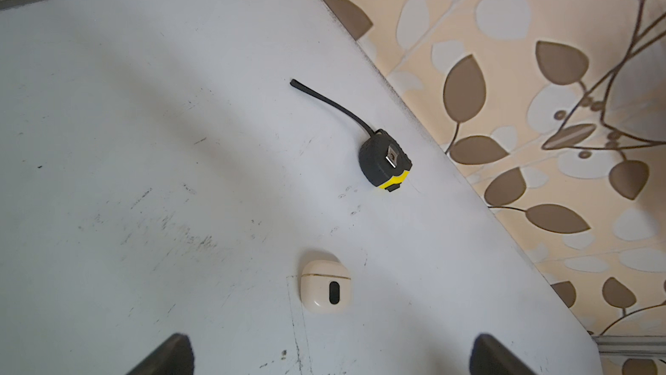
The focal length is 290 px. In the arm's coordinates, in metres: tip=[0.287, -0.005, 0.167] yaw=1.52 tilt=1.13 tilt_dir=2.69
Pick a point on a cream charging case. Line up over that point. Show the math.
Cream charging case: at (326, 276)
Spot straight below the gripper: (191, 355)
Error right in the picture ~ 0.100 m
Error up in the picture ~ 0.061 m
Picture right, in the arm's axes = (cos(yaw), sin(yaw)) = (cos(1.52), sin(1.52)) = (0.051, 0.999)
Picture up, in the arm's axes = (-sin(yaw), cos(yaw)) = (-0.999, 0.051)
Move = error right * picture right + error up * picture up = 0.100 * (0.051, 0.999) + 0.061 * (-0.999, 0.051) = (-0.056, 0.103) m
Target = tip + move = (0.287, -0.005) + (-0.056, 0.103) = (0.231, 0.098) m
Length of the move = sqrt((-0.056)**2 + 0.103**2) = 0.117 m
Already lined up (within 0.02 m)? 0.117 >= 0.02, so no
